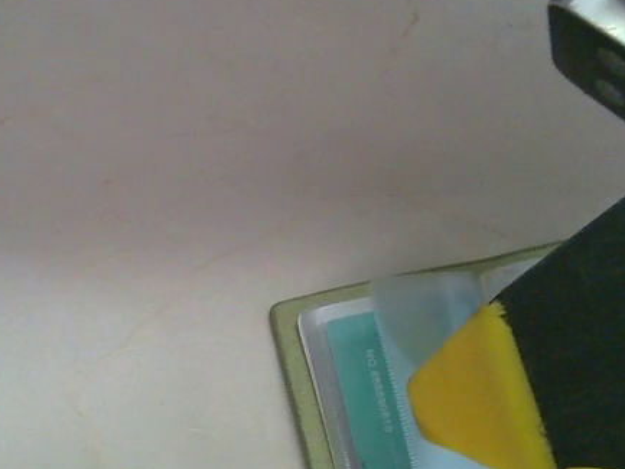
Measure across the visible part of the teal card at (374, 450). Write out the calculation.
Real size ~ 1.7 cm
Edge pixels: (356, 455), (406, 444)
Size in pixels = sqrt((406 - 356)**2 + (455 - 444)**2) = 51 px
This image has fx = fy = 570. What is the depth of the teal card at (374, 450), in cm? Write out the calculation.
Distance from the camera = focal length * real size / size in pixels = 570 * 1.7 / 51 = 19.0 cm
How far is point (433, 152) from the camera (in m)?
0.22
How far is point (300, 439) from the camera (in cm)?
19.0
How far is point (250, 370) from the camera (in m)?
0.19
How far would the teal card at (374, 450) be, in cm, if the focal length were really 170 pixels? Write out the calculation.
Distance from the camera = focal length * real size / size in pixels = 170 * 1.7 / 51 = 5.7 cm
